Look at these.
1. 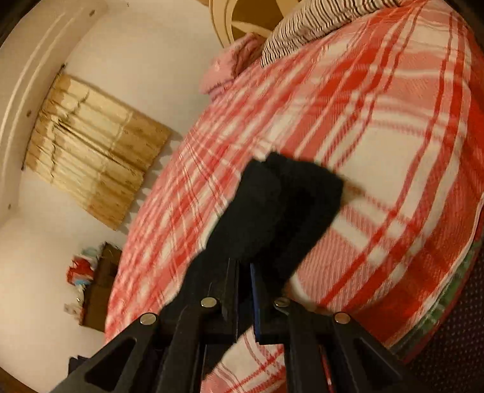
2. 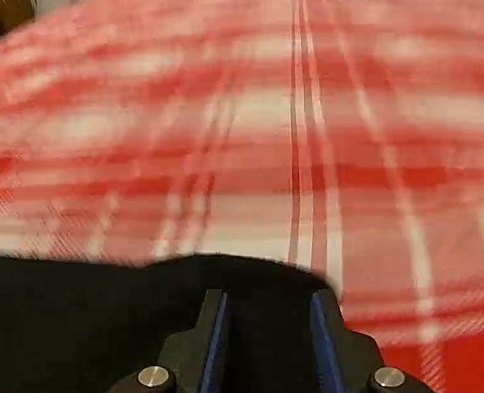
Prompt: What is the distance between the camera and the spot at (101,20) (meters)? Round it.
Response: 0.7 m.

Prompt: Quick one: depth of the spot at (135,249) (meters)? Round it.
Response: 0.2 m.

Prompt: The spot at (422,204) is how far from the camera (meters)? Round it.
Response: 0.2 m.

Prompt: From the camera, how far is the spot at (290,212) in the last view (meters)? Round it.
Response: 0.2 m.

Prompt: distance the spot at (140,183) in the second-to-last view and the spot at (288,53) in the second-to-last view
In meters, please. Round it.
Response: 2.2 m.

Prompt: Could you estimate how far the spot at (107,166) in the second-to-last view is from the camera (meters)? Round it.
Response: 2.0 m.

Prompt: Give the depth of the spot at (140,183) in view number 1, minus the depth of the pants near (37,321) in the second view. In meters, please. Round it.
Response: 2.0 m.

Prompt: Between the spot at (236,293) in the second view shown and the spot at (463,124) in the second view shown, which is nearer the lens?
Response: The spot at (236,293) in the second view shown.

